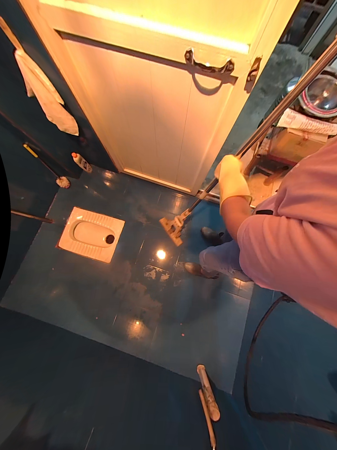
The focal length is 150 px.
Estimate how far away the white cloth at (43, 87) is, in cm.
73.3
